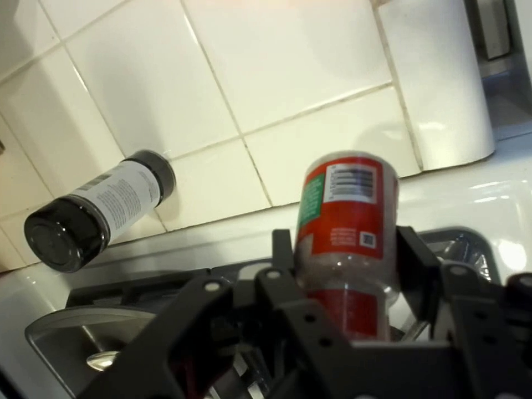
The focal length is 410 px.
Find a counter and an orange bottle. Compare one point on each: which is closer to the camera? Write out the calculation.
Counter: at (290, 61), depth ≈ 26.0 cm
Orange bottle: at (347, 221), depth ≈ 14.6 cm
Depths: 14.6 < 26.0
Closer to the camera: orange bottle
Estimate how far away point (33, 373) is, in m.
0.491
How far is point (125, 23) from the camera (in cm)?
28.7
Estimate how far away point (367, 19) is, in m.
0.234
